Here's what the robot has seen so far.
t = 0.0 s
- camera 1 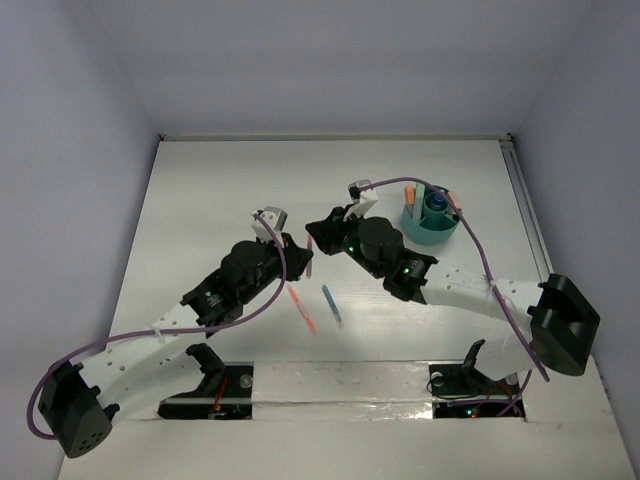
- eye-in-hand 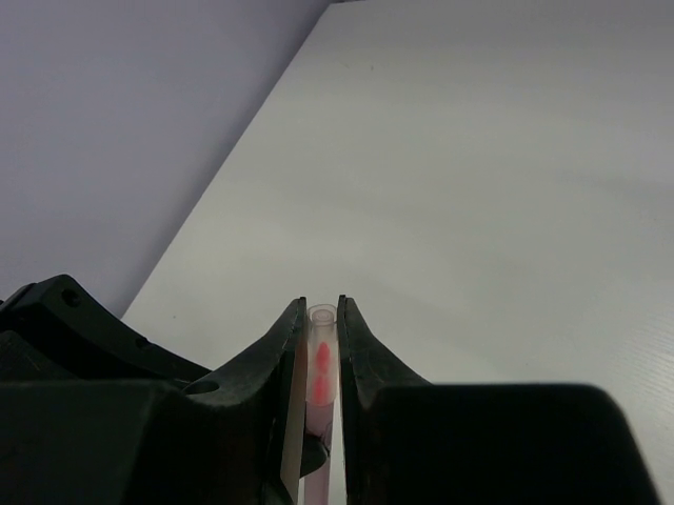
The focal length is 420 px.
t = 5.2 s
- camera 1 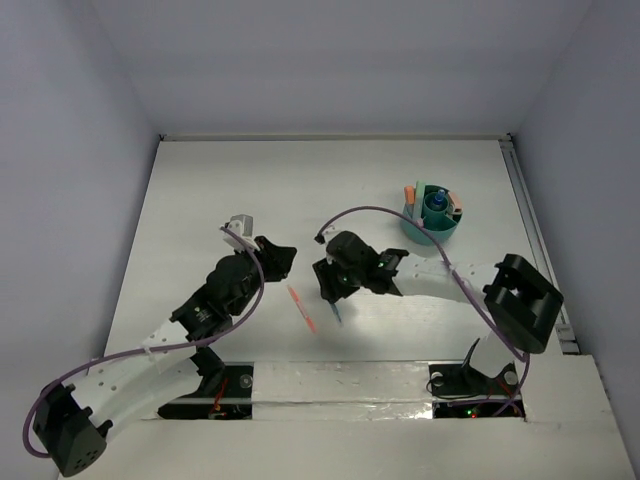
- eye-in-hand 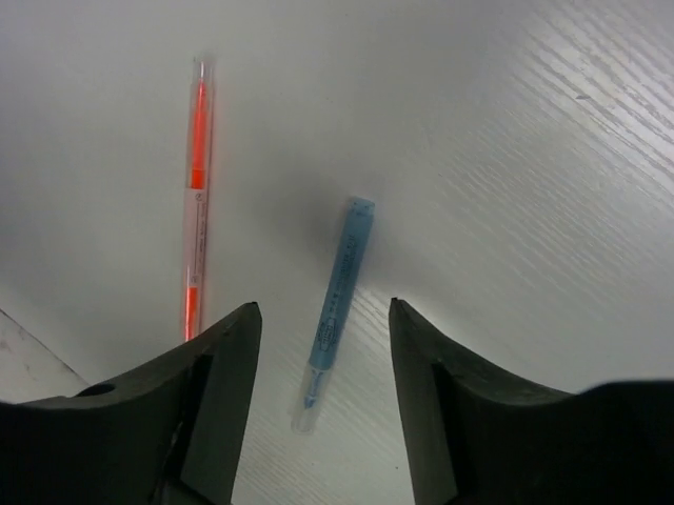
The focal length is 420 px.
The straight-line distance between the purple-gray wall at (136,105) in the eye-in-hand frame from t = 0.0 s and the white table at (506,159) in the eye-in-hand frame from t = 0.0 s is 468 mm.
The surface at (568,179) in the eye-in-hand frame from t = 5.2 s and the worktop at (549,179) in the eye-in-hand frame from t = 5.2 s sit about 7 mm from each other.
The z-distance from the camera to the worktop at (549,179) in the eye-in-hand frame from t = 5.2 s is 159 mm.
